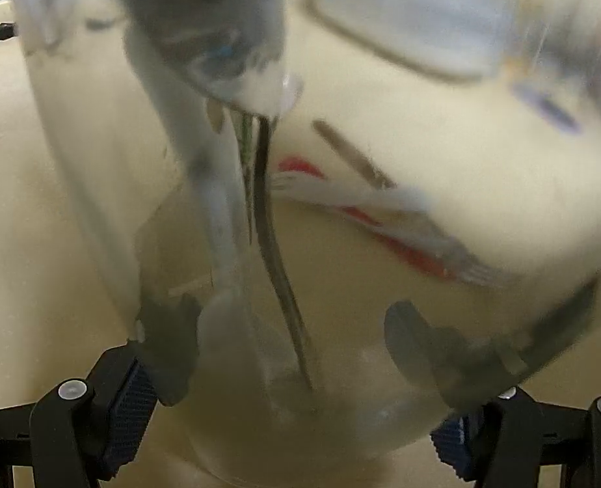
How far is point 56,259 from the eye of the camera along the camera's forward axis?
0.169 m

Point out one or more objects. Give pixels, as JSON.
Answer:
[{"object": "clear glass jar", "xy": [360, 128]}]

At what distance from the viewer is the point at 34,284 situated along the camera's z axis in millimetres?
157

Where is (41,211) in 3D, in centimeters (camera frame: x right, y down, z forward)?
(-14.1, -1.5, 18.5)

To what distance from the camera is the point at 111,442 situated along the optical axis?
69 millimetres

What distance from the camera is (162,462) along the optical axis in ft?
0.405

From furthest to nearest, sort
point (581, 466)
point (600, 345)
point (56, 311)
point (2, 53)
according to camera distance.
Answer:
point (2, 53)
point (600, 345)
point (56, 311)
point (581, 466)

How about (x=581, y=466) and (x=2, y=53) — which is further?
(x=2, y=53)

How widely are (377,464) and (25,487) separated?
133mm

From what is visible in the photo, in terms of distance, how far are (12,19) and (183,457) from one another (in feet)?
1.570

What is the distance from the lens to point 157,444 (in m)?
0.128

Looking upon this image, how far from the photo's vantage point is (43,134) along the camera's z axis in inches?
8.95

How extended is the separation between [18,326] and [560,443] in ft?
0.634

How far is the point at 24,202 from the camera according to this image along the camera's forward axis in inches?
7.32

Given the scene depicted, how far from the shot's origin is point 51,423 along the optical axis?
63mm

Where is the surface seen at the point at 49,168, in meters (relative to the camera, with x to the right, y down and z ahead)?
(-0.154, -0.043, 0.208)

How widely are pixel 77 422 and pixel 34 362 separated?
3.65 inches

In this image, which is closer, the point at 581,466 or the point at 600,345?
the point at 581,466
